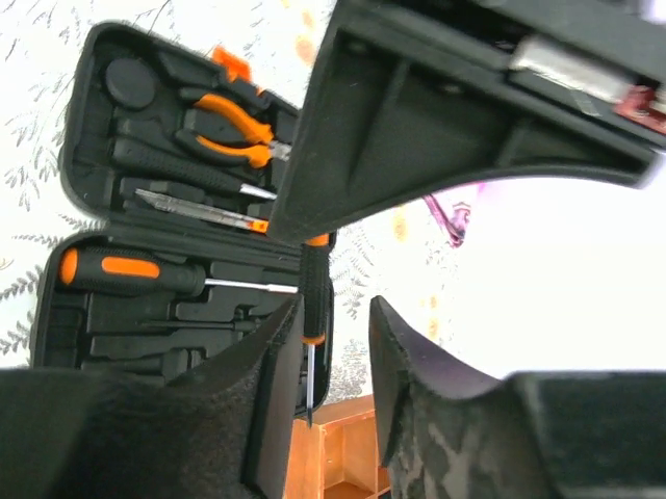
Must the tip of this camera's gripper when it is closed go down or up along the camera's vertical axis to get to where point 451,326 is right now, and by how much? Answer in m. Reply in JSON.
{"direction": "down", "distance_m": 0.103}

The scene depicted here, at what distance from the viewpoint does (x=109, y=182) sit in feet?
0.93

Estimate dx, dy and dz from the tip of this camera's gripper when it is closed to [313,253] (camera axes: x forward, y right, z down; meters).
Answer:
(0.011, -0.008, -0.019)

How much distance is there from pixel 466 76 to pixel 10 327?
29.1 cm

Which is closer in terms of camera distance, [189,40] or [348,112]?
[348,112]

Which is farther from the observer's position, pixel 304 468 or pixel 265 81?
pixel 265 81

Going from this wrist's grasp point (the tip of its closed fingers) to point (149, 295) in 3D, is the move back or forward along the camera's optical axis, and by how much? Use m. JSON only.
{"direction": "forward", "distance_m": 0.147}

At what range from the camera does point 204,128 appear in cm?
33.7

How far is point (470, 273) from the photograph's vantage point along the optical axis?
75.3cm

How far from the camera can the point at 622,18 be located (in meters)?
0.09

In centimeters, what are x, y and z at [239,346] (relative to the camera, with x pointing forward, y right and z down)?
(9.6, -2.3, 2.2)

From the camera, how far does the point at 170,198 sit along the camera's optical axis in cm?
30.3

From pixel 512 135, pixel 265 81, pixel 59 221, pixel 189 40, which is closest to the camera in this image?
pixel 512 135

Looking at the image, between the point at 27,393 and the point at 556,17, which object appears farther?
the point at 556,17

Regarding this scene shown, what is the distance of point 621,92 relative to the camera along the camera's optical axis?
0.10 m

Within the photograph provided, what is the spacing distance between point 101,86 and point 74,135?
0.174ft

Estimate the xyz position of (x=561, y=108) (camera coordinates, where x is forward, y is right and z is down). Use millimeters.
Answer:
(104, 58, -38)

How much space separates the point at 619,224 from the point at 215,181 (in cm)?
61.5

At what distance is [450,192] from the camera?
2.172 feet

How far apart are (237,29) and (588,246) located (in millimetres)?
599

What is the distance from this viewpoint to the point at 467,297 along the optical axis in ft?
2.41

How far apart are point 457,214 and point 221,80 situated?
1.489 feet

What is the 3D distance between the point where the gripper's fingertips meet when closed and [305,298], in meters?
0.02

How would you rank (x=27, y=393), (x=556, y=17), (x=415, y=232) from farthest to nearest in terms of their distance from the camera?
(x=415, y=232), (x=556, y=17), (x=27, y=393)

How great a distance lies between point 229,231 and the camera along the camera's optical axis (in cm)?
33.2

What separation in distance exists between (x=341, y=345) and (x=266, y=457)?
16.07 inches

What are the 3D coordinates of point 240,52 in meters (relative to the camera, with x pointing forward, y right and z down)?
(0.396, -0.094, -0.198)
